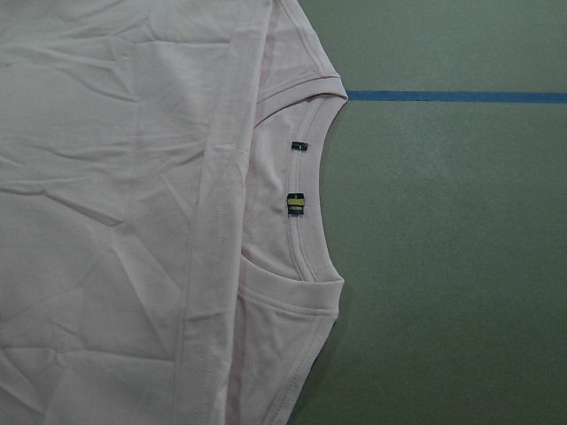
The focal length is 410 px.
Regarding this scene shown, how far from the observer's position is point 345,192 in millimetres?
293

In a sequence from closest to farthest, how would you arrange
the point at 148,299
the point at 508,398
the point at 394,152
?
the point at 508,398 → the point at 148,299 → the point at 394,152

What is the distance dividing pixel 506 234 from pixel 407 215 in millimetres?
64

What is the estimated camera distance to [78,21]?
1.322ft

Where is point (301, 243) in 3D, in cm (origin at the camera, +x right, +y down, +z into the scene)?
(1.1, 2.2, 27.7)

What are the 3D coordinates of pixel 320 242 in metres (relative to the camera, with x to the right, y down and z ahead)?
(0.024, 0.021, 0.277)

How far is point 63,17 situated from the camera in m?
0.409

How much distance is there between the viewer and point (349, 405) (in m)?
0.232

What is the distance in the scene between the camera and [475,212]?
278 mm

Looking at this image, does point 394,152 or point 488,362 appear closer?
point 488,362

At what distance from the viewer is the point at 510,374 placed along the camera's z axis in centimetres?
23.2

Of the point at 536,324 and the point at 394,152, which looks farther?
the point at 394,152

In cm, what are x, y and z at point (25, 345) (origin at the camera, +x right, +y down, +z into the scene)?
(-16.7, 8.7, 26.3)

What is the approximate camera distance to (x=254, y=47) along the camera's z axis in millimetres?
364

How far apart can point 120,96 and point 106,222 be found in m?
0.122

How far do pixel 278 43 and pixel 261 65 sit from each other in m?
0.029

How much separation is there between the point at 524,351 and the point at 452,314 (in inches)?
1.69

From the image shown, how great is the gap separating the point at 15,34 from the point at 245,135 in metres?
0.276

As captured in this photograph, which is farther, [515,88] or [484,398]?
[515,88]

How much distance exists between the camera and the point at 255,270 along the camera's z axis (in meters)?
0.272

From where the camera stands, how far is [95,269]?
0.928ft

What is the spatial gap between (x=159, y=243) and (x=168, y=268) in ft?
0.068

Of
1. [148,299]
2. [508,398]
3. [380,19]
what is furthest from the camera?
[380,19]
